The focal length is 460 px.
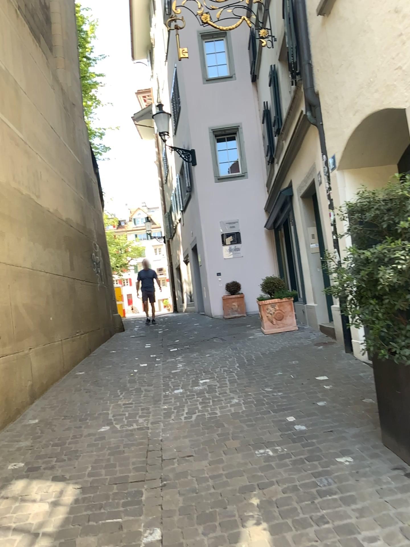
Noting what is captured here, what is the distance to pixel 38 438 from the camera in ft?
12.2

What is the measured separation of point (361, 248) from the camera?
108 inches

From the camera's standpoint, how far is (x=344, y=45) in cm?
439

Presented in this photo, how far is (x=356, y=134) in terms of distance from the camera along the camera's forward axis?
4.41 meters

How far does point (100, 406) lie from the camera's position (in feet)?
14.7

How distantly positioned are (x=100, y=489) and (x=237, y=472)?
32.9 inches

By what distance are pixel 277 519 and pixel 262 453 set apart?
2.51ft

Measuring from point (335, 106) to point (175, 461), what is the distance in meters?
3.67

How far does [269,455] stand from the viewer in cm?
297

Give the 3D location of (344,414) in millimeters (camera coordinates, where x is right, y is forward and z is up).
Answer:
(1057, 3510, -1092)

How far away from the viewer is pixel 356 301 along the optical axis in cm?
272

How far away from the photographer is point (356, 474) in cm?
256

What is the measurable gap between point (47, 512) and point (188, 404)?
1.90 m

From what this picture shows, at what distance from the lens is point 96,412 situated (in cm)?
428

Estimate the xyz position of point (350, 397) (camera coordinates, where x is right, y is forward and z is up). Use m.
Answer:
(1.23, 3.89, -1.07)

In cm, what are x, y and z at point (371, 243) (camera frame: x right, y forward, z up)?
(96, 265, 16)
